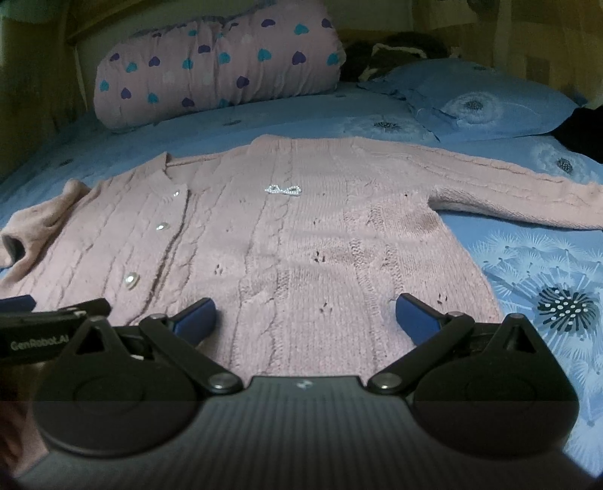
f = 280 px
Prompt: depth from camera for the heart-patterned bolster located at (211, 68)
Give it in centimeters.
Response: 70.0

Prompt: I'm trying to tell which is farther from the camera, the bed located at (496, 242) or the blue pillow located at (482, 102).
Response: blue pillow

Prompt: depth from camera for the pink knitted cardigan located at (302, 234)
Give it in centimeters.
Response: 20.5

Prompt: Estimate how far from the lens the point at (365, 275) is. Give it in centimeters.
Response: 16.3

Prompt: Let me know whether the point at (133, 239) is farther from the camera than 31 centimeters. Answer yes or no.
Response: No.

